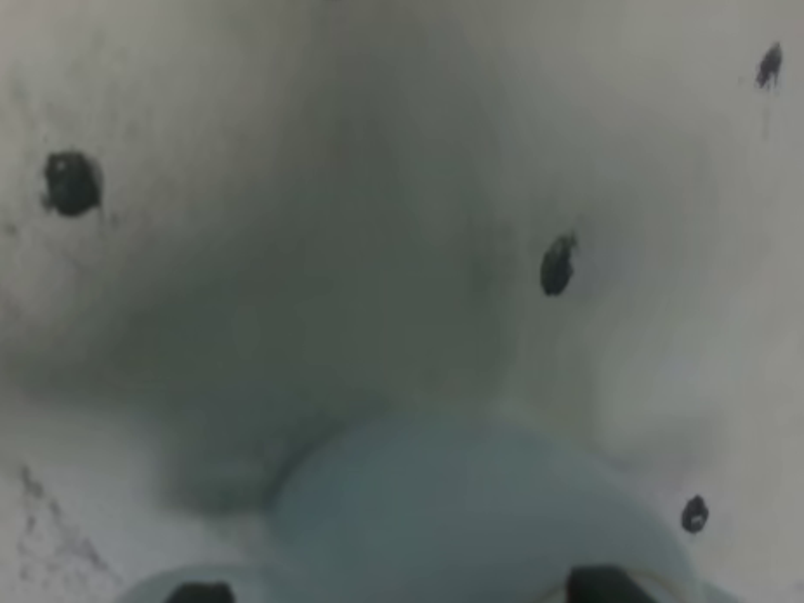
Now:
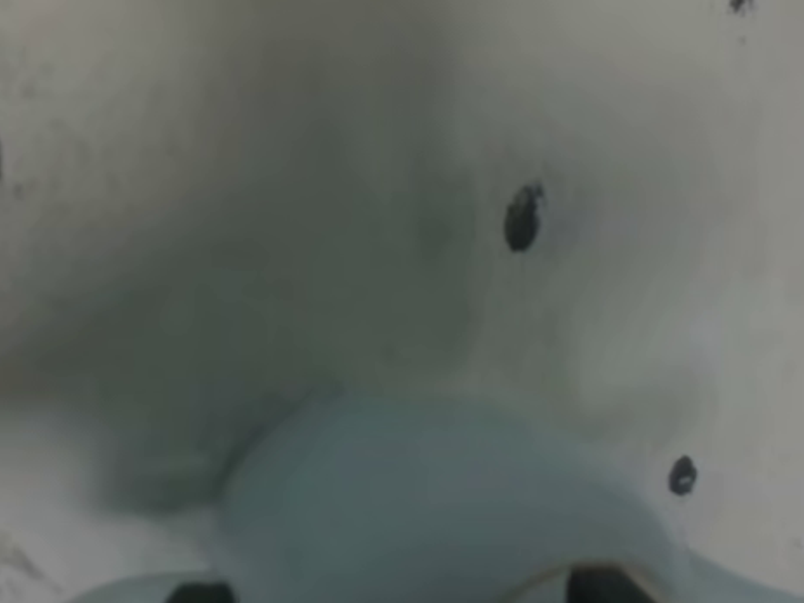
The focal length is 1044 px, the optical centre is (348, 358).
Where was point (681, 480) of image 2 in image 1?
[693, 519]
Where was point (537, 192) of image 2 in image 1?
[571, 242]
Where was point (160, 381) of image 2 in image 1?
[224, 395]
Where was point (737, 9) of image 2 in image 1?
[762, 84]
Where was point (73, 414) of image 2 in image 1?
[145, 421]
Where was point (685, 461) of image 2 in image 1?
[697, 500]
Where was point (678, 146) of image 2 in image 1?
[702, 207]
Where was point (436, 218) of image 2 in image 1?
[479, 260]
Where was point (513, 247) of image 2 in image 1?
[547, 291]
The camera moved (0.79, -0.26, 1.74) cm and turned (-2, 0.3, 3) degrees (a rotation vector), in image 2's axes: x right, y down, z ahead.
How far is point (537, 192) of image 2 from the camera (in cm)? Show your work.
In image 1: (571, 242)
Lens distortion: small
With the camera's turn undone = (571, 242) rotated by (2, -0.3, -3) degrees = (559, 194)
Disparity in x = 559 - 537 = 22 px
Pixels from centre = 559 - 348 = 211 px
Depth = (focal length * move right - pixels from centre * move ahead) / disparity = (1044 * 0.79 - 211 * 1.74) / 22 = (824.76 - 367.14) / 22 = 457.62 / 22 = 20.8 cm
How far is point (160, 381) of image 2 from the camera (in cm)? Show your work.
In image 1: (224, 395)
Lens distortion: small
With the camera's turn undone = (224, 395) rotated by (2, -0.3, -3) degrees = (220, 365)
Disparity in x = 220 - 160 = 60 px
Pixels from centre = 220 - 348 = -128 px
Depth = (focal length * move right - pixels from centre * move ahead) / disparity = (1044 * 0.79 - (-128) * 1.74) / 60 = (824.76 - (-222.72)) / 60 = 1047.48 / 60 = 17.5 cm
